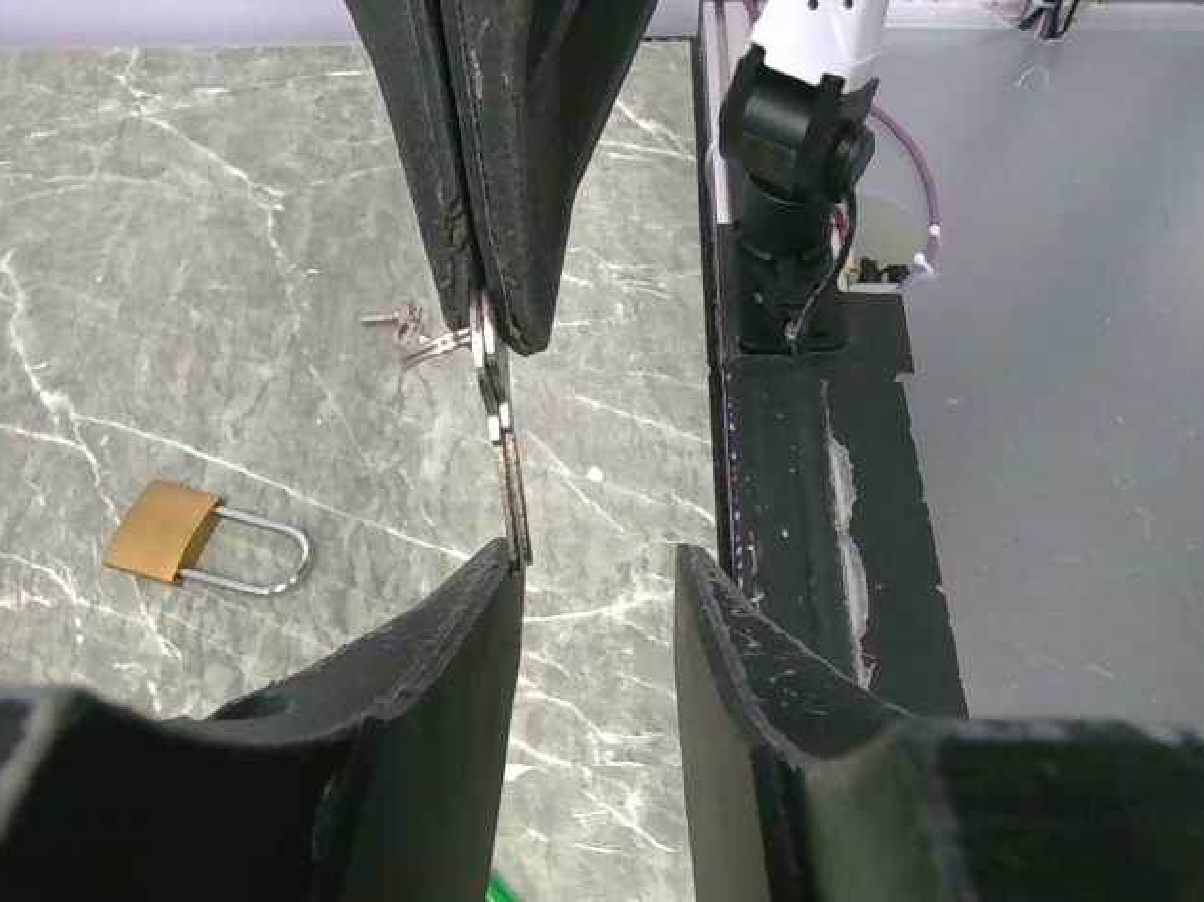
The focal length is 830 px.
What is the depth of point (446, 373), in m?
0.55
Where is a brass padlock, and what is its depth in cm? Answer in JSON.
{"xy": [167, 526], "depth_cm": 47.7}
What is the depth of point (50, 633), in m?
0.46
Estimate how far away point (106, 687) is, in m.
0.45
